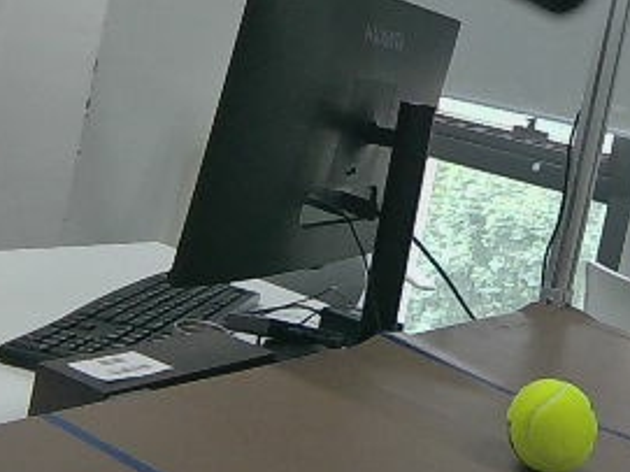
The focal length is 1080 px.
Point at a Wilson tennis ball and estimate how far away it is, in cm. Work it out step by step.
Pixel: (552, 415)
Edge pixels: (507, 427), (598, 427)
Size in the image = 598 - 507 = 91 px
Actual size ≈ 6.7 cm
Distance = focal length * actual size / size in the image = 1080 * 6.7 / 91 = 79.5 cm
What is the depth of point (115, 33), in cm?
215.9
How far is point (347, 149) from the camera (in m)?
1.189
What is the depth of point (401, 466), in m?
0.758
